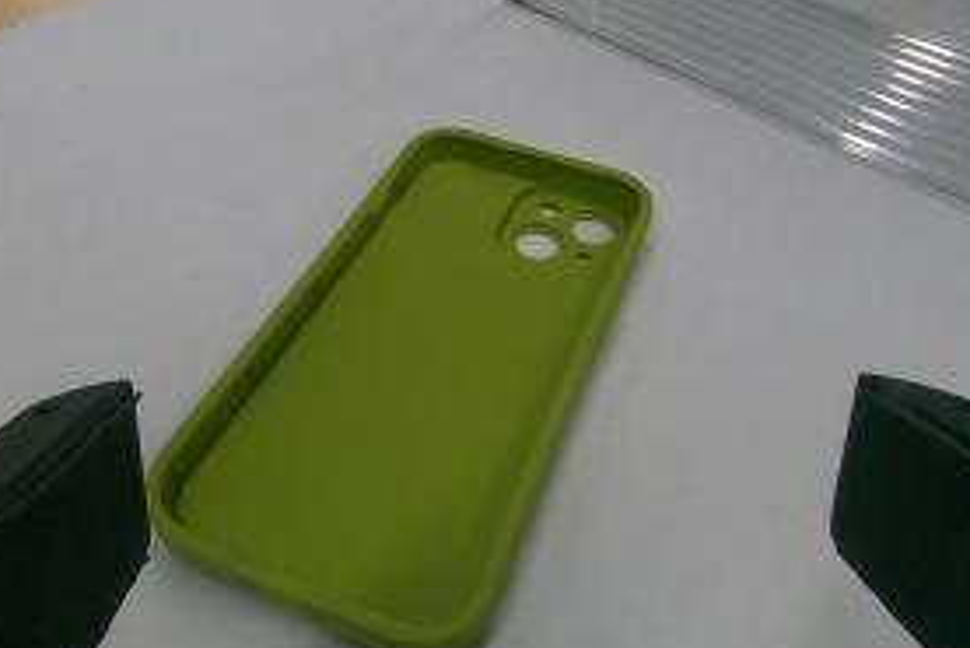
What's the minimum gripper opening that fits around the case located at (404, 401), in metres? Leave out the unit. 0.077
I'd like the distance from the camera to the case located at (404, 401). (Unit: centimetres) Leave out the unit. 18.5
